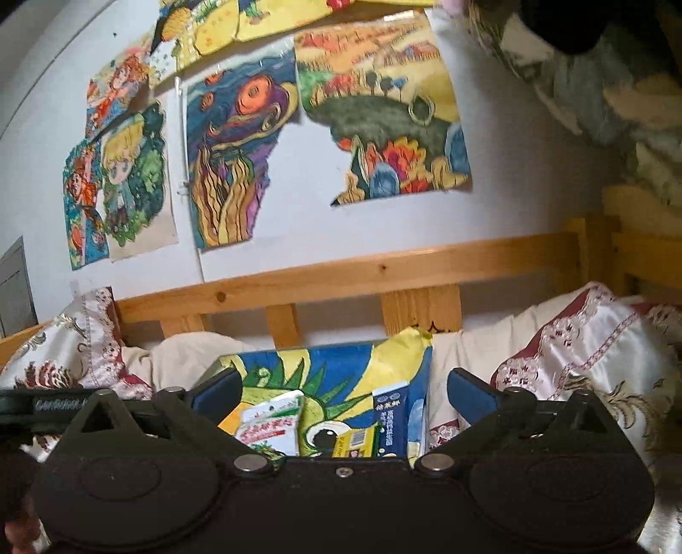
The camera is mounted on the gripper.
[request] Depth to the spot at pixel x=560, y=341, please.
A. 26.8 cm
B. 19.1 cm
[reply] A.
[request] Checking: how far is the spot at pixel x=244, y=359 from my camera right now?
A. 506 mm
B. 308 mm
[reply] A.
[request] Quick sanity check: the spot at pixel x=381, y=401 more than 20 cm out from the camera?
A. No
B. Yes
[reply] B.
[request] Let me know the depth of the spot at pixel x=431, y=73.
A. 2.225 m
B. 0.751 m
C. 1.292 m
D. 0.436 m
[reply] D.
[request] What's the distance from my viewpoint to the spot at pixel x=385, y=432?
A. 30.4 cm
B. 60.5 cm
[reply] A.
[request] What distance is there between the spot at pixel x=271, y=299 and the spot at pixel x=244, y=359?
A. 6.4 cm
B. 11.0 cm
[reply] B.
